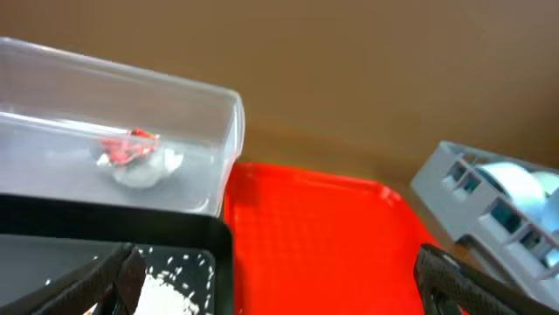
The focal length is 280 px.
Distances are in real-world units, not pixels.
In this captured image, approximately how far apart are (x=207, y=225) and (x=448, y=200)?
0.396 m

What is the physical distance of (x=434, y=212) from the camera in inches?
19.11

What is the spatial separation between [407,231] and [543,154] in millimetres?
603

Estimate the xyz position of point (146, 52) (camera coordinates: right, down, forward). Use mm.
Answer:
(-247, -196, 520)

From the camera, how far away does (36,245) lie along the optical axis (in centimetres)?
24.4

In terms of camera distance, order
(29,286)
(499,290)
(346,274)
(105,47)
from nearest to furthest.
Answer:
(499,290), (29,286), (346,274), (105,47)

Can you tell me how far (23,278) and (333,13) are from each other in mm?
554

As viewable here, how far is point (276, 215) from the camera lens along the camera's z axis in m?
0.368

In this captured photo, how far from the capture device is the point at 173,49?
52.2 cm

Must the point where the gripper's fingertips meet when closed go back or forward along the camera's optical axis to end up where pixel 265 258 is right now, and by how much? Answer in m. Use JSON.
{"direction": "forward", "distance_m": 0.212}

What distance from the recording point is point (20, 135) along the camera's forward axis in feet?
1.150

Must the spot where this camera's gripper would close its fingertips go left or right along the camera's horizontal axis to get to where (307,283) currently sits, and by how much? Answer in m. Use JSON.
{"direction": "right", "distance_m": 0.029}

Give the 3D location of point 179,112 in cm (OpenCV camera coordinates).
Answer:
(-14.4, -6.6, 40.5)

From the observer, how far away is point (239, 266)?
29.0 cm

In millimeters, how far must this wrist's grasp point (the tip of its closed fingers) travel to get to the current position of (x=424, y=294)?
48

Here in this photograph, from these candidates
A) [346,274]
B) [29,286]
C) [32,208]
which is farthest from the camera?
[346,274]

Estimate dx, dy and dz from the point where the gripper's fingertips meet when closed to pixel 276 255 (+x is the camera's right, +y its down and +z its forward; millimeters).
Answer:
(-3, 73, 219)

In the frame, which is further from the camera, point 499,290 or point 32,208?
point 32,208

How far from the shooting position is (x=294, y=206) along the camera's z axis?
1.293ft

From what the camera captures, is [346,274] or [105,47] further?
[105,47]

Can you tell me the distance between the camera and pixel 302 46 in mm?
542

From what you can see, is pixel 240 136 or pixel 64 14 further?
pixel 64 14

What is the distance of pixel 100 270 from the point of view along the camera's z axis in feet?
0.242

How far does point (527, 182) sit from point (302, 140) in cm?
36.2

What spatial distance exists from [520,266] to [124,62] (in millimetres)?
688

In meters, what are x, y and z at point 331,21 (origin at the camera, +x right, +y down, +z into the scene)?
(0.096, -0.254, 0.524)

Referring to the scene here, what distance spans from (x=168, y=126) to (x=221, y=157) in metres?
0.091
